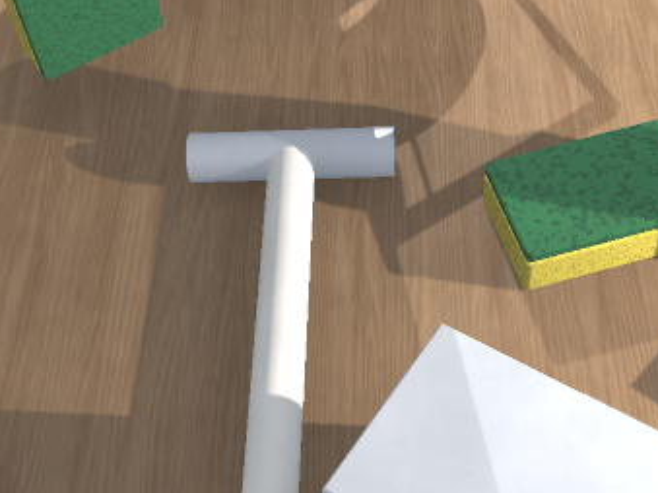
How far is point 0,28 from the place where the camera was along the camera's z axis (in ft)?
2.367

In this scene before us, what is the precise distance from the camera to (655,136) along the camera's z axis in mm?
585

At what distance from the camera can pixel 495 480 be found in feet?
1.354

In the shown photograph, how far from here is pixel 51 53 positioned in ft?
2.040

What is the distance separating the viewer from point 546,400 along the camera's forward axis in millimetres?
431

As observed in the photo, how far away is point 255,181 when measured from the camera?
24.70 inches

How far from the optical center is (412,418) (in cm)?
43.1
